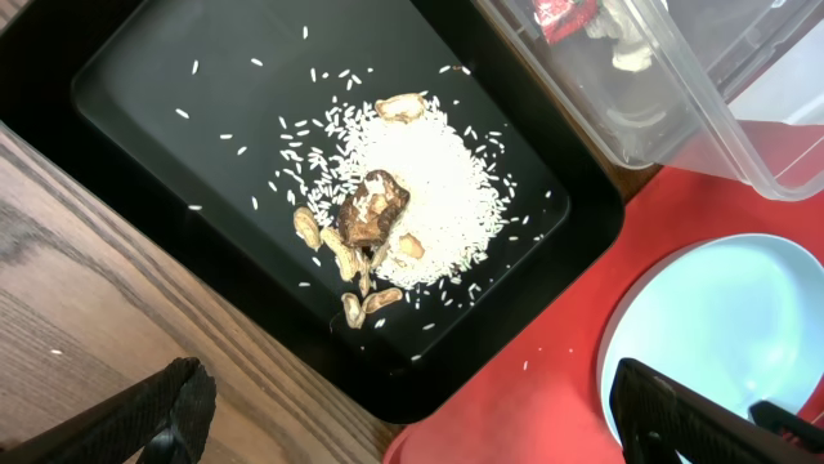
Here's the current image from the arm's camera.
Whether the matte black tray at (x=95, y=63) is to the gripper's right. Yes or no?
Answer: no
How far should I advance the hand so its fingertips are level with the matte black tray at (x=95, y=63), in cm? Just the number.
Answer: 15.3
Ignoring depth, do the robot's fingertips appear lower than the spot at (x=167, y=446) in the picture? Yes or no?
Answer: no
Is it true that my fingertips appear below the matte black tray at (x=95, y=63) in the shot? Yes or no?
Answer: yes
